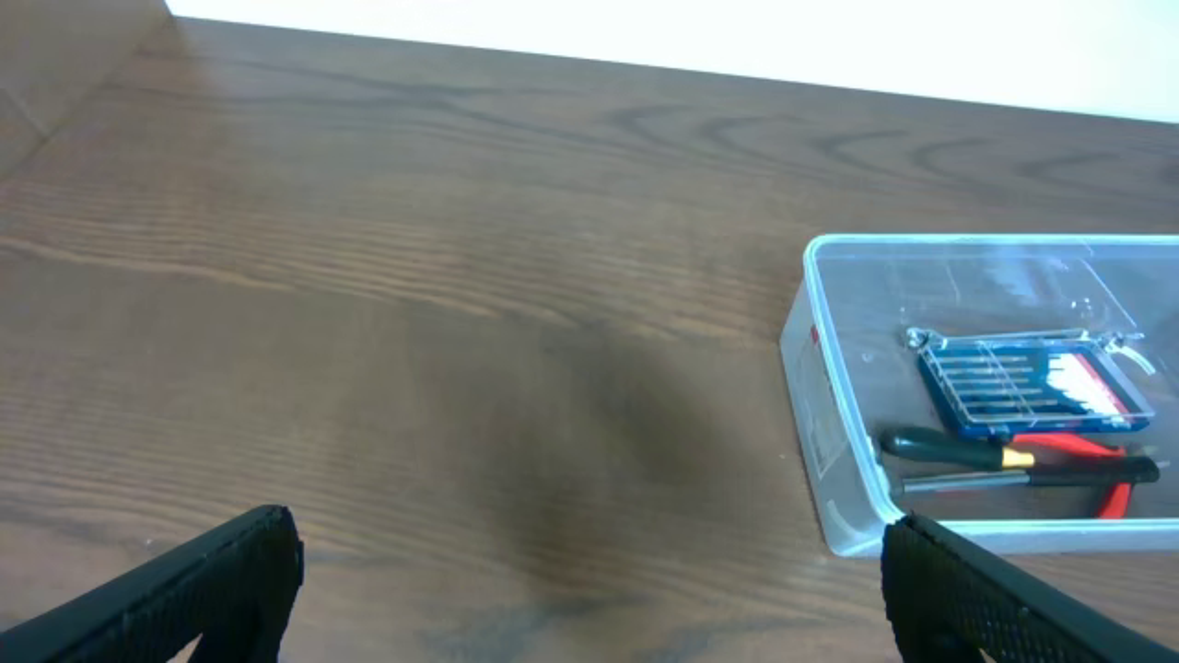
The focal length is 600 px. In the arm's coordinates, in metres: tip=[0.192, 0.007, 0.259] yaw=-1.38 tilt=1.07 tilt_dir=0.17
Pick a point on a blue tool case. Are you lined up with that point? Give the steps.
Blue tool case: pixel (1023, 376)
Spot straight below the gripper: below the image
Gap right in the image: about 0.311 m
Gap up in the image: about 0.188 m
Image right, in the arm's axes = (cos(yaw), sin(yaw)) = (cos(-1.38), sin(-1.38)) = (0.190, -0.982)
Image up, in the arm's axes = (-sin(yaw), cos(yaw)) = (0.982, 0.190)
Move = gap right * image right + gap up * image up = 0.311 * (0.190, -0.982) + 0.188 * (0.982, 0.190) = (0.244, -0.270) m
New position = tip + move = (0.192, 0.007) + (0.244, -0.270) = (0.436, -0.263) m
Distance to move = sqrt(0.244^2 + (-0.270)^2) = 0.364 m
Lined up (within 0.02 m)? 0.364 >= 0.02, so no
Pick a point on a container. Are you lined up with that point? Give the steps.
Container: pixel (824, 442)
Spot straight below the gripper: below the image
Gap right in the image: about 0.141 m
Gap up in the image: about 0.117 m
Image right, in the arm's axes = (cos(yaw), sin(yaw)) = (cos(-1.38), sin(-1.38)) = (0.190, -0.982)
Image up, in the arm's axes = (-sin(yaw), cos(yaw)) = (0.982, 0.190)
Move = gap right * image right + gap up * image up = 0.141 * (0.190, -0.982) + 0.117 * (0.982, 0.190) = (0.142, -0.116) m
New position = tip + move = (0.192, 0.007) + (0.142, -0.116) = (0.334, -0.109) m
Distance to move = sqrt(0.142^2 + (-0.116)^2) = 0.183 m
Lined up (within 0.02 m)? 0.183 >= 0.02, so no
